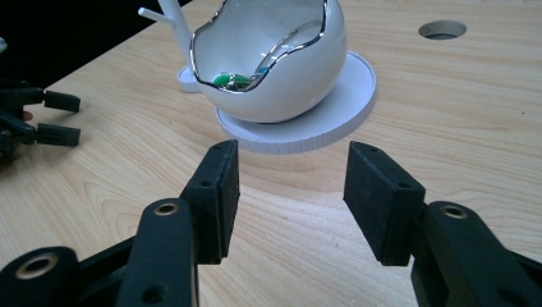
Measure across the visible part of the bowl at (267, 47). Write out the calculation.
True size ≈ 13.1 cm
Edges: (192, 61), (343, 61)
Size in pixels = 343 - 192 = 151 px
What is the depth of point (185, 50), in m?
0.34
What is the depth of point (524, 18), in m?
0.31
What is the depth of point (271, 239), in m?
0.20
